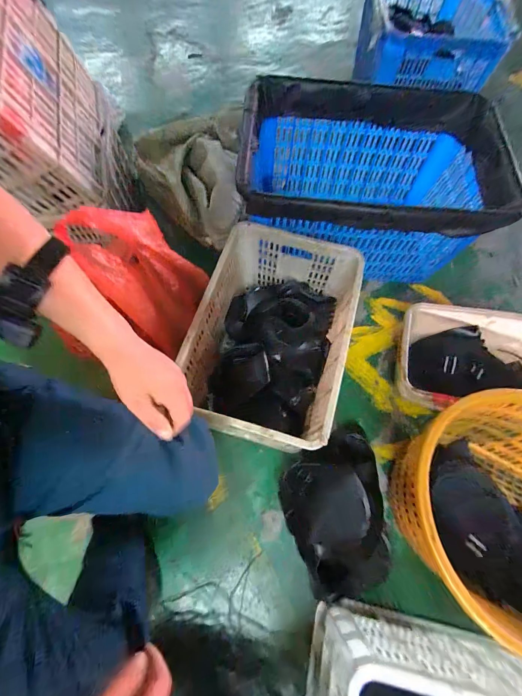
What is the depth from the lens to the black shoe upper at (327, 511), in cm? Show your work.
Edge pixels: (331, 432), (370, 589)
Actual span across the line of sight ≈ 41.6 cm
Apparent span = √((370 − 331)² + (589 − 432)²) = 162 px
Focal length ≈ 300 px
Depth = focal length × actual span ÷ apparent span = 300 × 41.6 ÷ 162 = 77.0 cm
